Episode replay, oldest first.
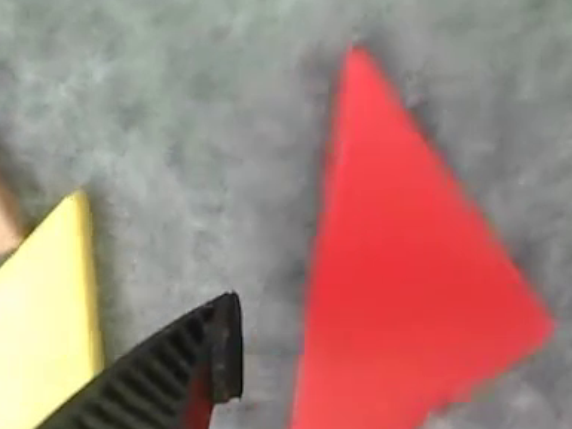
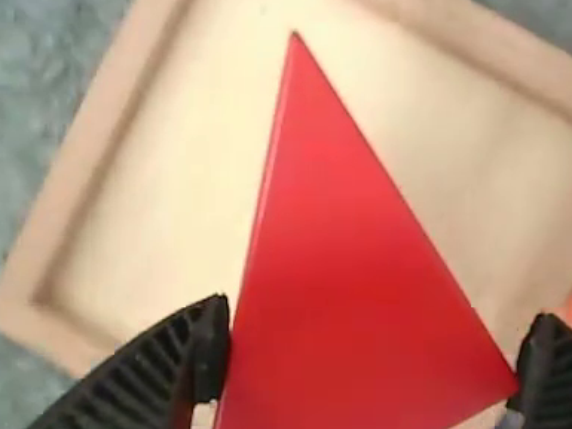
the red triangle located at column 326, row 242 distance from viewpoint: 11.0cm
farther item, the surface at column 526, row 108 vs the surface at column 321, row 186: the surface at column 526, row 108
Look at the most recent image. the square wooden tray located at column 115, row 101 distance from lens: 16.3cm
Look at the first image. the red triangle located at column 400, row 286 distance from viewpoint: 13.5cm
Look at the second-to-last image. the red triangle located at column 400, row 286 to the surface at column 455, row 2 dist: 5.6cm
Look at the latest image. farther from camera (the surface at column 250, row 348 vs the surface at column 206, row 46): the surface at column 206, row 46
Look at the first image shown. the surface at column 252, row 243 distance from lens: 13.7cm
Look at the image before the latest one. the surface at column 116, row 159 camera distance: 13.2cm
